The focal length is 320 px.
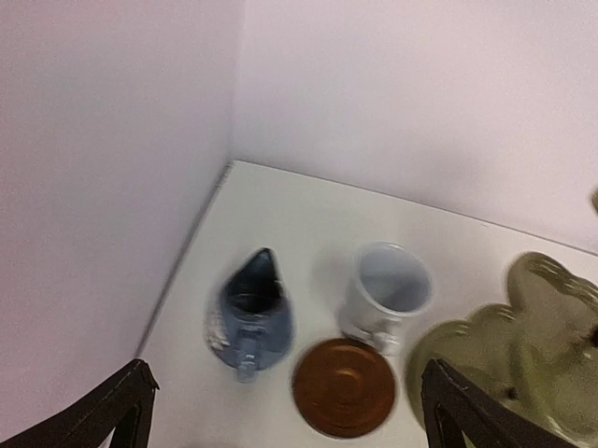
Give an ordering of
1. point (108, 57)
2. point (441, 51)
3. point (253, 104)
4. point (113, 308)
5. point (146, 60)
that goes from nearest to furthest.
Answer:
point (108, 57)
point (146, 60)
point (113, 308)
point (441, 51)
point (253, 104)

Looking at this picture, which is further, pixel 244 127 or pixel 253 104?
pixel 244 127

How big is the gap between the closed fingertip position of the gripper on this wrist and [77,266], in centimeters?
16.0

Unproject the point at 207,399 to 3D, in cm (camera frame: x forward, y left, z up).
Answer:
(26.4, 7.9, -17.3)

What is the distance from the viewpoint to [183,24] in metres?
0.24

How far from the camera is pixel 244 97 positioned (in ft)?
1.60

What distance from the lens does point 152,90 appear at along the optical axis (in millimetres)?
223

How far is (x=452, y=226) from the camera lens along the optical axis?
0.51 m

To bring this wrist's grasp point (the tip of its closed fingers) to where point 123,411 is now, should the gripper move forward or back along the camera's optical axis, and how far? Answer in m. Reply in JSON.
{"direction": "back", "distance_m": 0.021}

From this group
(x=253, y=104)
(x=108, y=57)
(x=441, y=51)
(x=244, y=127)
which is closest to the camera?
(x=108, y=57)

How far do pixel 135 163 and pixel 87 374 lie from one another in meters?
0.17

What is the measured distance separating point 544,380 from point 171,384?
1.095ft

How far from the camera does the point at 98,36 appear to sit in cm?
13.7

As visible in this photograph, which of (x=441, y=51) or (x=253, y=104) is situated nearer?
(x=441, y=51)

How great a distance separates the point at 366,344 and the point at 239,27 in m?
0.45

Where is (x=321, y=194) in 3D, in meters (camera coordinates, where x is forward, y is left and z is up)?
(0.517, -0.052, 0.039)

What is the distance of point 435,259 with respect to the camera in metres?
0.45

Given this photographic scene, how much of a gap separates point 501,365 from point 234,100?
0.56 metres

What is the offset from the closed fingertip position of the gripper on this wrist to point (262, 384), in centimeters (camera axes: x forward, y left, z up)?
(19.2, 2.8, -11.1)

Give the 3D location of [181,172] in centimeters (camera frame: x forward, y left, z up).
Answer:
(33.7, 12.1, 5.2)

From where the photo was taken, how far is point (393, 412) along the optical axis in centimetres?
27.6

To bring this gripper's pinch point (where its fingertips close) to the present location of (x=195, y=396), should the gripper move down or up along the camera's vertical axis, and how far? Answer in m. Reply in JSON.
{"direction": "down", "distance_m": 0.119}

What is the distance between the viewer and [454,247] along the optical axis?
475mm

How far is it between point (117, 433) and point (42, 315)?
0.11 meters

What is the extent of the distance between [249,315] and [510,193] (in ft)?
1.76

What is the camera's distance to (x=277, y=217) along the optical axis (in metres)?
0.46
